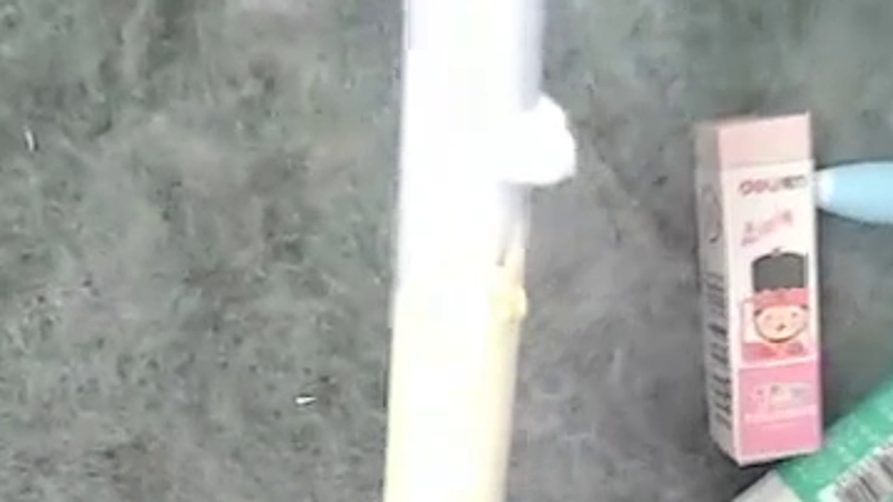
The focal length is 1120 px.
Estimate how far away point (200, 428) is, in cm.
19.9
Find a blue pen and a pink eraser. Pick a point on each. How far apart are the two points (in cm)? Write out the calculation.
Blue pen: pixel (881, 195), depth ≈ 20.2 cm
Pink eraser: pixel (754, 160), depth ≈ 18.9 cm
Difference in the image plane ≈ 2.6 cm
Depth difference = 20.2 - 18.9 = 1.3 cm
Total distance = sqrt(difference in the image plane^2 + depth difference^2) = sqrt(2.6^2 + 1.3^2) = 2.9 cm
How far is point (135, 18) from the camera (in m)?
0.185
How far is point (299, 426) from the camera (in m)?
0.201
